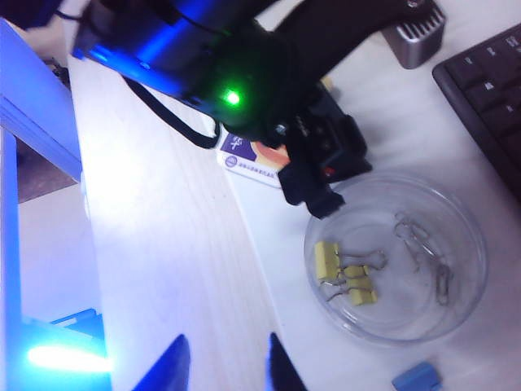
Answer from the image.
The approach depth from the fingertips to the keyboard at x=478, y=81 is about 9.3 in.
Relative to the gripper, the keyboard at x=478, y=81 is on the right.
